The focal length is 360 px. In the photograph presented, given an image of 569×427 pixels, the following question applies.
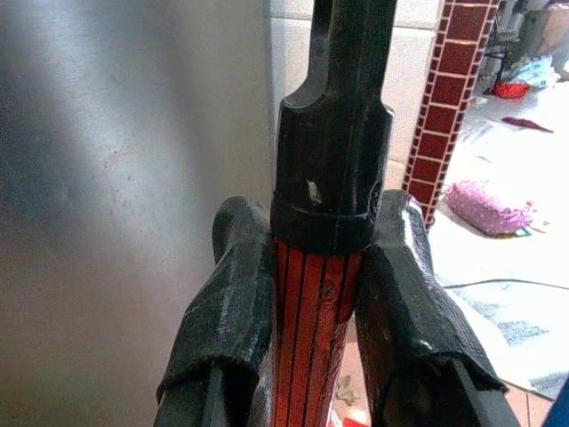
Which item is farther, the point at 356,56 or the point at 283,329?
the point at 283,329

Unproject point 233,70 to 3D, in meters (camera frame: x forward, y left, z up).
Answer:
(0.568, 0.085, 0.223)

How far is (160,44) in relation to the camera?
418 mm

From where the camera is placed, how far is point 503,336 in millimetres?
954

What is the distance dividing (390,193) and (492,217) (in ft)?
4.451

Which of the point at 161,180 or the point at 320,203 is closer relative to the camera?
the point at 320,203

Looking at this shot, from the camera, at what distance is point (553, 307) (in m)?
1.044

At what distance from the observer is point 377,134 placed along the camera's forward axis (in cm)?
6.7

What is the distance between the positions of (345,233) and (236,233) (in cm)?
2.5

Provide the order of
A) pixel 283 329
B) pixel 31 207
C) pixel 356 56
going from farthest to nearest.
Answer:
pixel 31 207
pixel 283 329
pixel 356 56

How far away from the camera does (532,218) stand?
1409mm

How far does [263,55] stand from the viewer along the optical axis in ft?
2.103

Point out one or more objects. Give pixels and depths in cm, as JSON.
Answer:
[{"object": "red dustpan handle", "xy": [311, 330], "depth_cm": 8.7}]

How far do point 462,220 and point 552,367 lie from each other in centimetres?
61.2

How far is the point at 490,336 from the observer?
953 millimetres

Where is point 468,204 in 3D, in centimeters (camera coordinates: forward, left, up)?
(133.7, -66.7, 3.1)

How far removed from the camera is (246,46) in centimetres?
58.7
